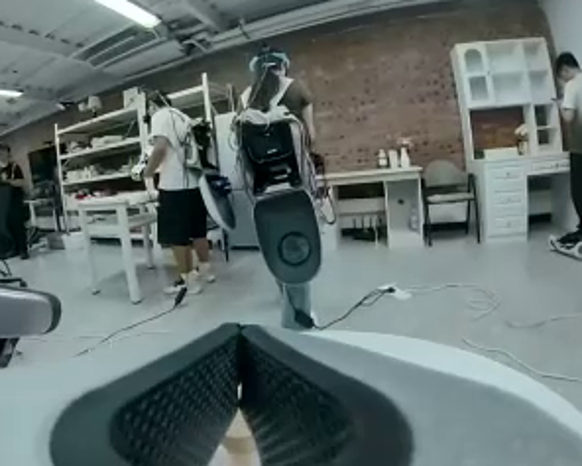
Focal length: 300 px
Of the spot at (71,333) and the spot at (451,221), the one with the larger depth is the spot at (451,221).
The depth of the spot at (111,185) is 3.92 m.
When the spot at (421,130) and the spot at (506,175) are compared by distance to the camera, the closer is the spot at (506,175).
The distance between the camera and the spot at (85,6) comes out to 2.13 m.
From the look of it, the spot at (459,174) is 2.88 m from the camera.
